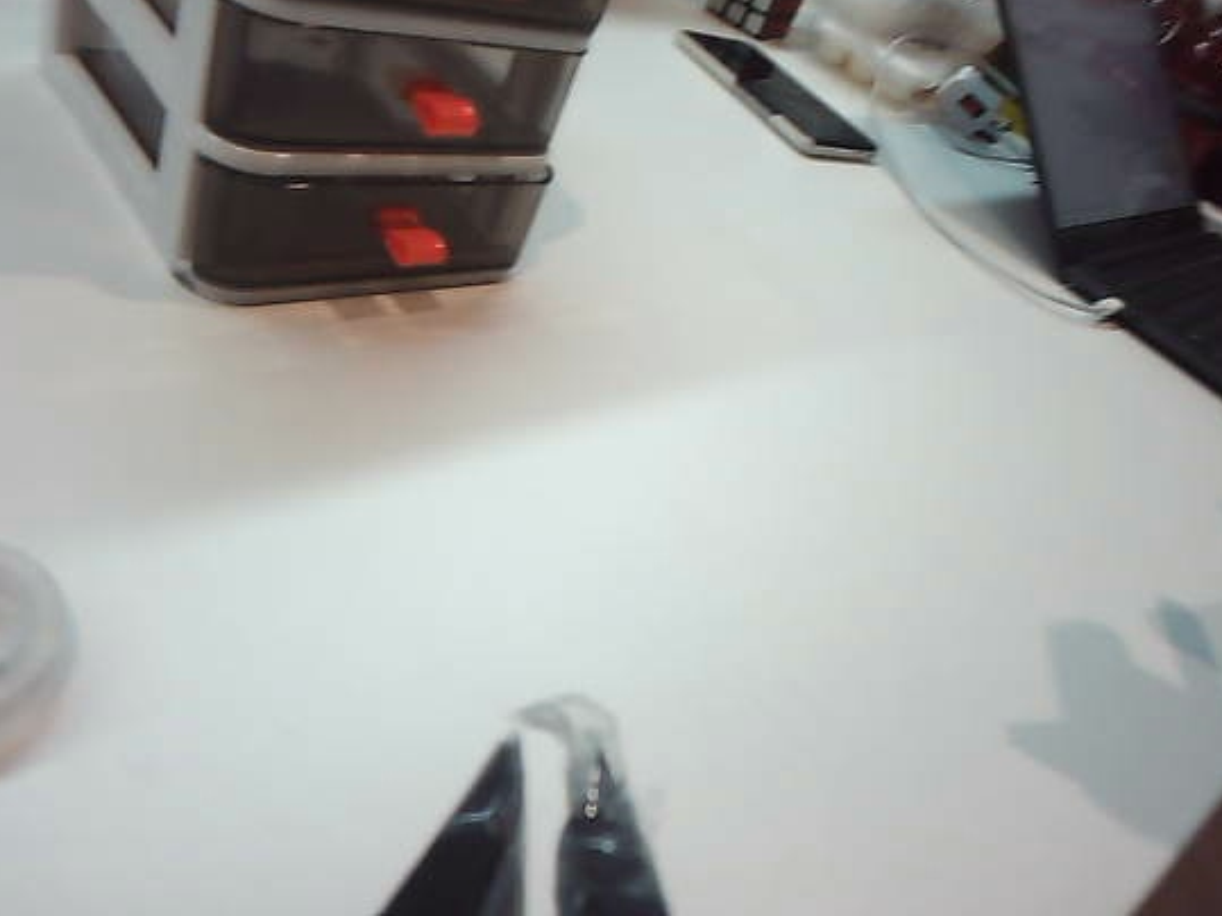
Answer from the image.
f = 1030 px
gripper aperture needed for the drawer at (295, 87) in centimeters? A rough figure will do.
4
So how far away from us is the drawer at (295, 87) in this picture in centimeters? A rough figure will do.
31
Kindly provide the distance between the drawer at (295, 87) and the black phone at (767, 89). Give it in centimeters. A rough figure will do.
48
